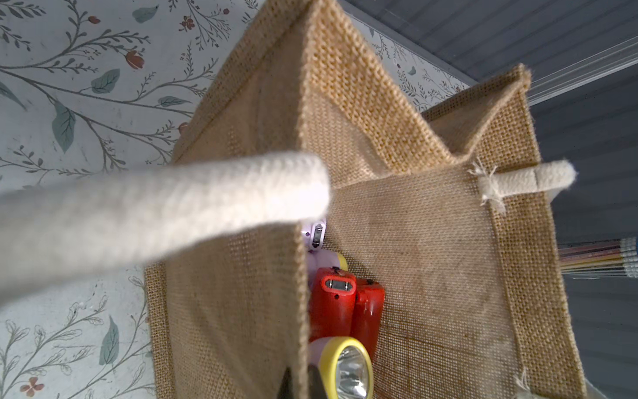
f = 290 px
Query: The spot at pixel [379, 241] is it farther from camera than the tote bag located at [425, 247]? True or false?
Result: true
